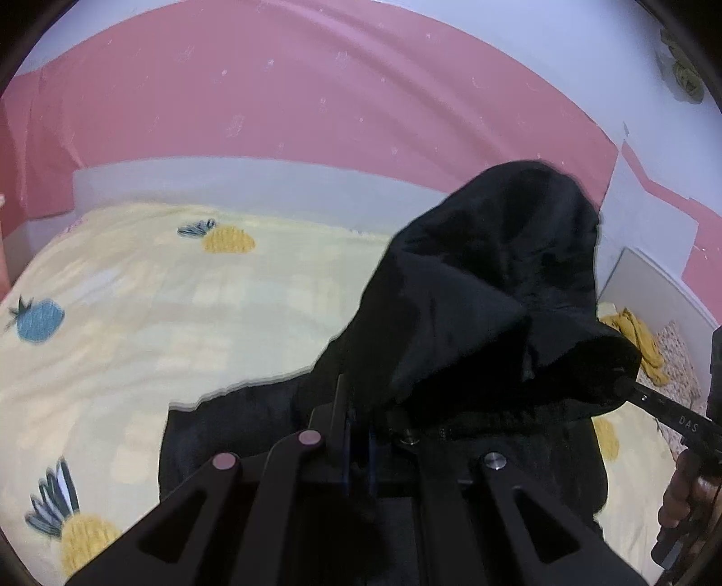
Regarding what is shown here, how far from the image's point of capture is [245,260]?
1.544ft

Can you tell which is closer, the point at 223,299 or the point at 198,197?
the point at 223,299

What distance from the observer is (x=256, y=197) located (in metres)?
0.584

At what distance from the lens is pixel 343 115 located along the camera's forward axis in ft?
1.612

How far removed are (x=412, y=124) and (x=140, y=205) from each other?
678 mm

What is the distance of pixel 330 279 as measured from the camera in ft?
1.618

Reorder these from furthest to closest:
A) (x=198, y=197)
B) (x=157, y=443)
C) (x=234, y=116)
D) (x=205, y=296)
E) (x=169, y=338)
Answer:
1. (x=198, y=197)
2. (x=234, y=116)
3. (x=205, y=296)
4. (x=169, y=338)
5. (x=157, y=443)

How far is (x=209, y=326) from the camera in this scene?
0.333 m

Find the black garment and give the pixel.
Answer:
(486, 288)

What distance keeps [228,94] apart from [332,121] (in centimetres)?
25.0

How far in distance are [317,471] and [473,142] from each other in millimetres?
717

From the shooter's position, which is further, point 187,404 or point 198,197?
point 198,197

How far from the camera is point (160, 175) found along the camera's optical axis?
1.628 ft

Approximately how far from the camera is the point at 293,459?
6.3 centimetres

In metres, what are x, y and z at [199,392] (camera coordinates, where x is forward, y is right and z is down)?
(0.256, -0.168, 0.087)

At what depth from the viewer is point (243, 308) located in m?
0.380

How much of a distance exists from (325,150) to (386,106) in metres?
0.172

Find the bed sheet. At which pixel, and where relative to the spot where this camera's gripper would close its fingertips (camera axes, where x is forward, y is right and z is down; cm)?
(135, 325), offset (15.6, -29.6, -1.6)

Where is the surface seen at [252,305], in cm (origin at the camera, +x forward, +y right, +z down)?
(38.9, -15.3, -0.8)
